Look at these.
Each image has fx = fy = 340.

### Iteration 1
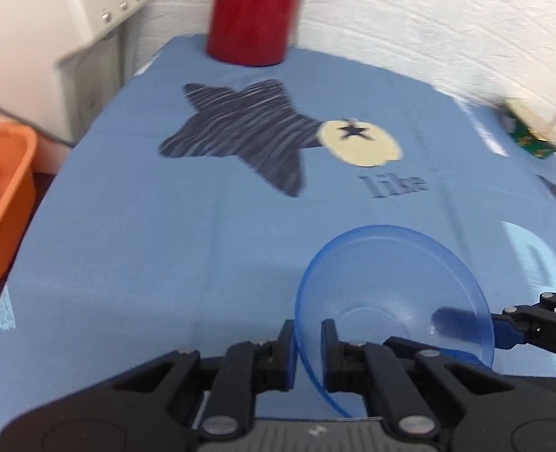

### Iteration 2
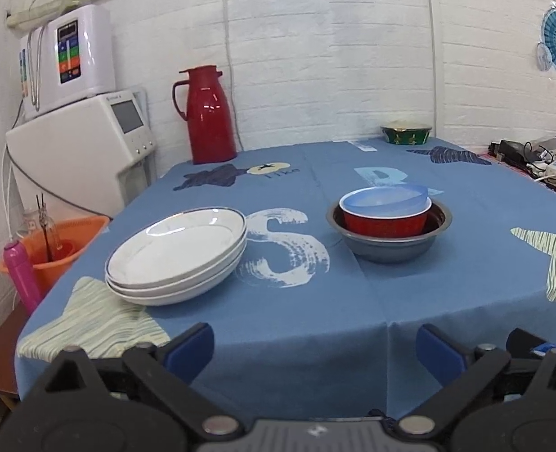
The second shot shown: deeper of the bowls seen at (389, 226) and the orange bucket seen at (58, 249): the orange bucket
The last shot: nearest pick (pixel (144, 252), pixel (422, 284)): pixel (422, 284)
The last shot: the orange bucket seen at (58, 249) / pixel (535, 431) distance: 99.5cm
